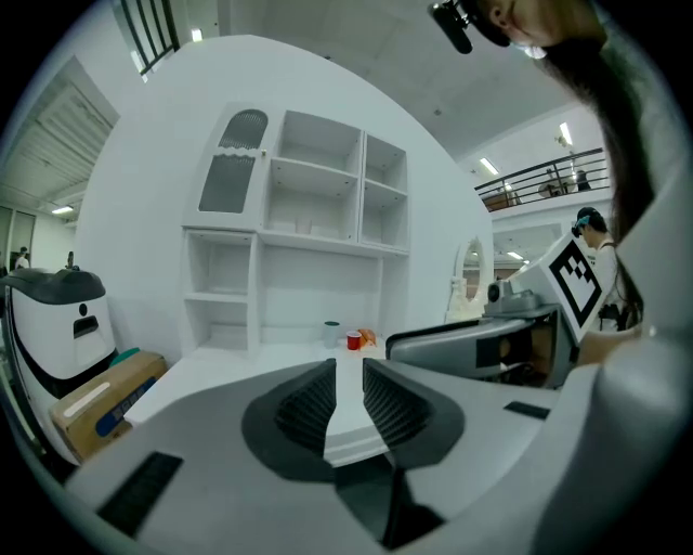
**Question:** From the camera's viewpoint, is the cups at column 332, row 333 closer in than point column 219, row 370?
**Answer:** no

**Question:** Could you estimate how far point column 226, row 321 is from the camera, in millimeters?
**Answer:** 690 millimeters

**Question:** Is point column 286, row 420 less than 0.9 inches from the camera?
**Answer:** no

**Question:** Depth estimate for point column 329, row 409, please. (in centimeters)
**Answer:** 9.8 centimeters

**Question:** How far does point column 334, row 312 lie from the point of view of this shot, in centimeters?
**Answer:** 90.6 centimeters

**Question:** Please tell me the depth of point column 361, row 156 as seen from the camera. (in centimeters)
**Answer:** 67.7 centimeters

